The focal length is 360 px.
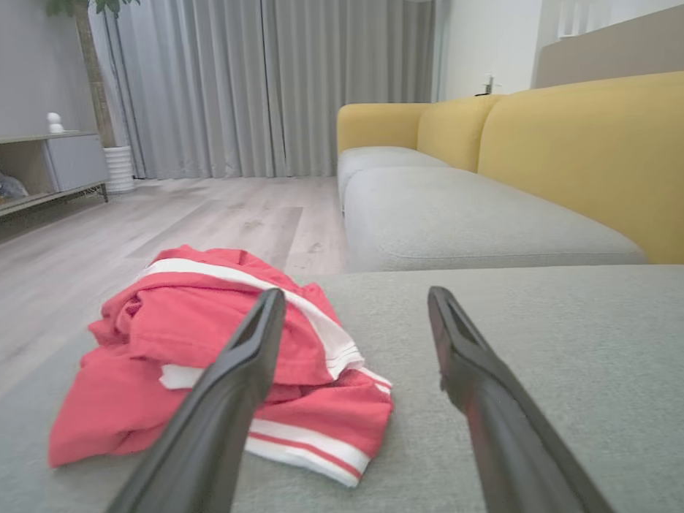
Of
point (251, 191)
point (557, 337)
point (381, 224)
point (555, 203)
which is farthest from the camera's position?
point (251, 191)

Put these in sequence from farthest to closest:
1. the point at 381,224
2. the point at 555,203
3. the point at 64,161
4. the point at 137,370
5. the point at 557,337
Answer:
the point at 64,161 > the point at 555,203 > the point at 381,224 > the point at 557,337 > the point at 137,370

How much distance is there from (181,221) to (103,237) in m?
0.411

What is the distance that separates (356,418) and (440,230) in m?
0.563

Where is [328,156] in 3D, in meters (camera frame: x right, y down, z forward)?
(-0.129, -1.006, 3.662)

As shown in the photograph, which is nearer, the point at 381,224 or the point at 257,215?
the point at 381,224

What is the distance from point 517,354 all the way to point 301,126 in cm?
357.6

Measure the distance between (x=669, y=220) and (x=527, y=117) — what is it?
27.16 inches

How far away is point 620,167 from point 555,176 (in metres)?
0.249

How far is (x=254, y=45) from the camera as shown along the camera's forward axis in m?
3.305

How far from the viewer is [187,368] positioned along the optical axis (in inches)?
8.20

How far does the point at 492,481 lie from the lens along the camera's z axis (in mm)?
60

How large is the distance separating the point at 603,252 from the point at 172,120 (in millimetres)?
3748

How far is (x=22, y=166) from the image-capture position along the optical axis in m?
2.126

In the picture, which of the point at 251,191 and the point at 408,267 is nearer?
the point at 408,267

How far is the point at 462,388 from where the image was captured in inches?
3.05

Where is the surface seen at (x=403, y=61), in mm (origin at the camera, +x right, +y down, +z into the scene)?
(587, -1837, 3398)

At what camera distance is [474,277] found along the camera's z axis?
0.449 meters

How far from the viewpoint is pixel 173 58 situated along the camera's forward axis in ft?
10.847

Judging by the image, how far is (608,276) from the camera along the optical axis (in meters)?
0.435

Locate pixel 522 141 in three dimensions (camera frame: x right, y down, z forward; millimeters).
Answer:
(641, -408, 1246)

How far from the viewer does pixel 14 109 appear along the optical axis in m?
2.260

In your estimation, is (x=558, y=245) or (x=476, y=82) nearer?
(x=558, y=245)
